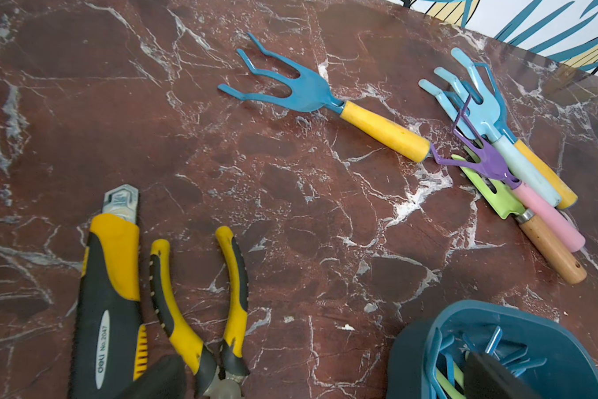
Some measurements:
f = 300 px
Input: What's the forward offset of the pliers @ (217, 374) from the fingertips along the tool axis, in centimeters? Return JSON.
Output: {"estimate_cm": 5.9}
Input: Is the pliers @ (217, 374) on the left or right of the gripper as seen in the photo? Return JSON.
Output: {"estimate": "left"}
